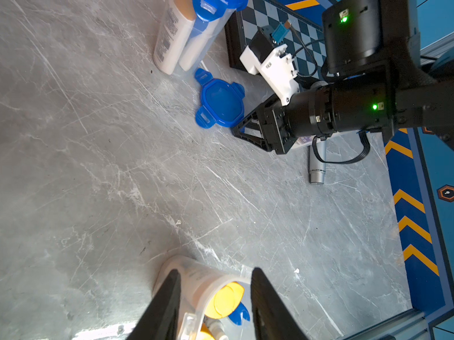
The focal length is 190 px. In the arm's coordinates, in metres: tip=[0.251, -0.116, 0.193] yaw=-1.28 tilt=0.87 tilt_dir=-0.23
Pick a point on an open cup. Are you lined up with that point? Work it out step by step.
Open cup: pixel (198, 283)
Going straight down, the gripper lands at: (146, 245)
Offset right in the picture ≈ 0.021 m
Offset up in the picture ≈ -0.019 m
Picture right, in the arm's axes = (cos(yaw), sin(yaw)) = (cos(-1.28), sin(-1.28)) = (0.287, -0.958)
Picture up, in the arm's axes = (-sin(yaw), cos(yaw)) = (0.958, 0.287)
Move = offset right * picture right + offset up * picture up = 0.021 * (0.287, -0.958) + (-0.019) * (0.958, 0.287) = (-0.012, -0.026) m
Goal = tip + move = (0.251, -0.116) + (-0.012, -0.026) = (0.239, -0.142) m
Length of the move = sqrt((-0.012)^2 + (-0.026)^2) = 0.029 m
Lined up (within 0.02 m)? 0.029 >= 0.02, so no
